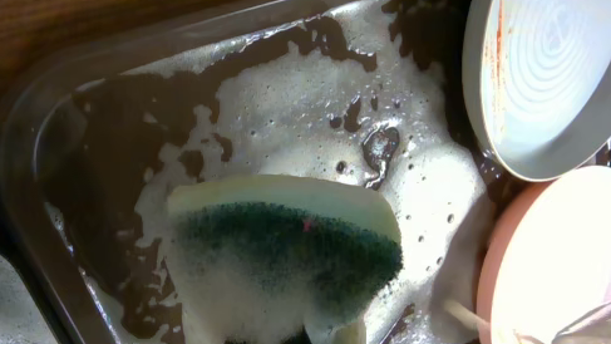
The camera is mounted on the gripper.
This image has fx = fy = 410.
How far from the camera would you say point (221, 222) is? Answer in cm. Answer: 8.9 cm.
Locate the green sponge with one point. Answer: (284, 244)
